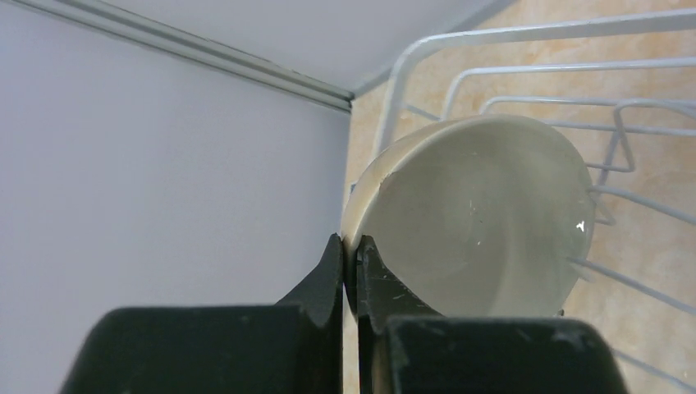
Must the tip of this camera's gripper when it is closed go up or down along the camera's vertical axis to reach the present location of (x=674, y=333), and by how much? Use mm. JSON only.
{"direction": "down", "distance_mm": 62}

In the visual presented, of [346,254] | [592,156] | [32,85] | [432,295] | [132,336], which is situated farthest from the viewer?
[32,85]

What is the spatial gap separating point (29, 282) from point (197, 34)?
37.7 centimetres

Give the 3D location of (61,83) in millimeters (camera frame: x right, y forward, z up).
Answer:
(-367, 440, 143)

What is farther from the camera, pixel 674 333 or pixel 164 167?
pixel 164 167

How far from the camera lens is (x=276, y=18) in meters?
0.456

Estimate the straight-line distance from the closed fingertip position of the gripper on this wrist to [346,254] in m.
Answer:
0.024

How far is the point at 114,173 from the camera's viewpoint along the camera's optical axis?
46.0cm

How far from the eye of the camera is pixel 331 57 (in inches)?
20.99

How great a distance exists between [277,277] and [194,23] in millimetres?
385

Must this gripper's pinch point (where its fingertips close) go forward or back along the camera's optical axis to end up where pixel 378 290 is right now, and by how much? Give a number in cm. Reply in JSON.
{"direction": "back", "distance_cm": 6.2}

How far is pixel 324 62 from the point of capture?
1.801 ft

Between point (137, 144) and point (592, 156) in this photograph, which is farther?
point (137, 144)

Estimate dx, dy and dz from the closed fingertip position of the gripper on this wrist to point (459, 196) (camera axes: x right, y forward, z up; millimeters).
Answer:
(54, 32, 20)

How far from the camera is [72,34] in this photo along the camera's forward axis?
0.452 m

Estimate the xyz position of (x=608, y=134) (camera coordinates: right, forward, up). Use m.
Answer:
(0.186, 0.257, 0.046)

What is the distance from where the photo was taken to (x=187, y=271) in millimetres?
494

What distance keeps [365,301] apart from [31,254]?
0.503m

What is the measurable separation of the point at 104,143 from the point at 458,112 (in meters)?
0.446

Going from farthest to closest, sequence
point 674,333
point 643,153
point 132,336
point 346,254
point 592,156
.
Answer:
point 592,156 → point 643,153 → point 674,333 → point 346,254 → point 132,336

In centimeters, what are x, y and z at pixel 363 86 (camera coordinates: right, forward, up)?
(1.6, 60.0, 18.7)

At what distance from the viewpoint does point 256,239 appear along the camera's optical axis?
1.802 ft

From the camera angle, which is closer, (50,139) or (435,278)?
(435,278)

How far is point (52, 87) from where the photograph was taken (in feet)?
1.428

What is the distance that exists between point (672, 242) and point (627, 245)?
0.93 inches

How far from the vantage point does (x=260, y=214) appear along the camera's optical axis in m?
0.557

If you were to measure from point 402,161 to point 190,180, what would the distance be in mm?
459
